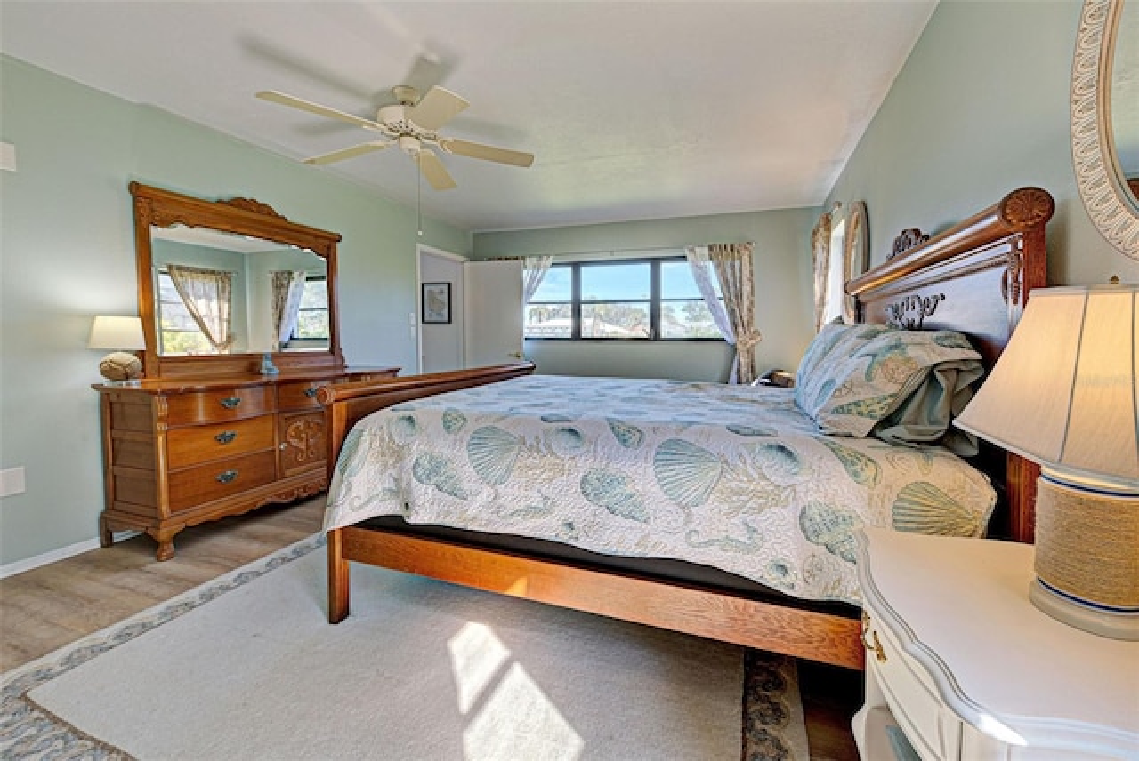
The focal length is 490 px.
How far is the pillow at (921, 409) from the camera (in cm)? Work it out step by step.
Opposite edges: (874, 437), (974, 437)
True size: about 28.6 cm
Size in pixels = 974 - 874 = 100 px
Distance = focal length * true size / size in pixels = 490 * 28.6 / 100 = 140.1 cm
